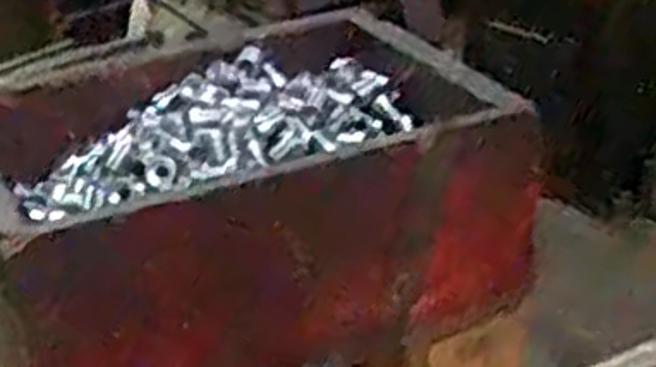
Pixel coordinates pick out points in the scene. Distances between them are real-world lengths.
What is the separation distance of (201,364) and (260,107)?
0.652ft

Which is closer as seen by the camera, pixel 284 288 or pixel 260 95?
pixel 284 288

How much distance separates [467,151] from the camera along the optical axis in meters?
0.70

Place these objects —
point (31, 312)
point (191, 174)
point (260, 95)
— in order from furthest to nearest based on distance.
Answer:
point (260, 95) → point (191, 174) → point (31, 312)

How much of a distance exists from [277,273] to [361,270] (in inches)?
2.17

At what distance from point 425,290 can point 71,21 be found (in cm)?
81.6

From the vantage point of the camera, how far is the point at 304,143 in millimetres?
774

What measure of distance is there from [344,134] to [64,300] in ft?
0.77

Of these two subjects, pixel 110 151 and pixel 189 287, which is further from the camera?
pixel 110 151

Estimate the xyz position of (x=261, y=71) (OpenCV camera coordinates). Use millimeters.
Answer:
(-51, -86, 839)

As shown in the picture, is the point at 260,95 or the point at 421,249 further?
the point at 260,95

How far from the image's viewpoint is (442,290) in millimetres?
740

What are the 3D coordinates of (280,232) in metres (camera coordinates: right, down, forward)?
(-0.030, 0.031, 0.693)

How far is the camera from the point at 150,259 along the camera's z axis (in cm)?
67.6

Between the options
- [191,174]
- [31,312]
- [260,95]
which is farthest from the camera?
[260,95]

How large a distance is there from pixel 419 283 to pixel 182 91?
0.23 metres

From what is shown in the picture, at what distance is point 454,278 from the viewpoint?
2.427 ft

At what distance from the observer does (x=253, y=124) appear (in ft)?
2.55

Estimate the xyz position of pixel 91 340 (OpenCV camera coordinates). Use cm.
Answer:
(-14.7, 9.8, 67.4)

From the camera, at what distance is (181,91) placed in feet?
2.68

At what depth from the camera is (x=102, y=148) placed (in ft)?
2.54

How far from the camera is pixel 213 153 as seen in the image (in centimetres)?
73.1

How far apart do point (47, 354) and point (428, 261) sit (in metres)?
0.25
